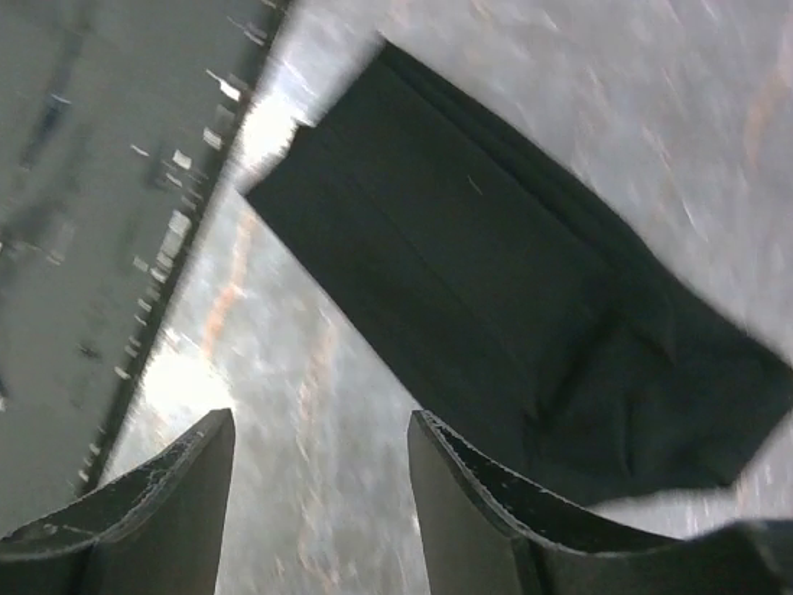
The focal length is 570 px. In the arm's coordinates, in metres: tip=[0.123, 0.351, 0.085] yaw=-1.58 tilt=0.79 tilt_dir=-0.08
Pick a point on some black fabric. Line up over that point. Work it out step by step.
Black fabric: pixel (525, 315)
Where the gripper would land: (310, 385)
Error right in the picture ≈ 0.084 m
Error up in the picture ≈ 0.027 m
Picture right, in the arm's axes = (cos(yaw), sin(yaw)) = (cos(-1.58), sin(-1.58)) = (-0.009, -1.000)
Picture up, in the arm's axes = (-sin(yaw), cos(yaw)) = (1.000, -0.009)
Move = error right * picture right + error up * picture up = 0.084 * (-0.009, -1.000) + 0.027 * (1.000, -0.009) = (0.026, -0.084) m
New position = tip + move = (0.123, 0.351) + (0.026, -0.084) = (0.149, 0.267) m
Distance to move = sqrt(0.026^2 + (-0.084)^2) = 0.088 m
Lined up before the move (within 0.02 m)? 0.088 >= 0.02, so no
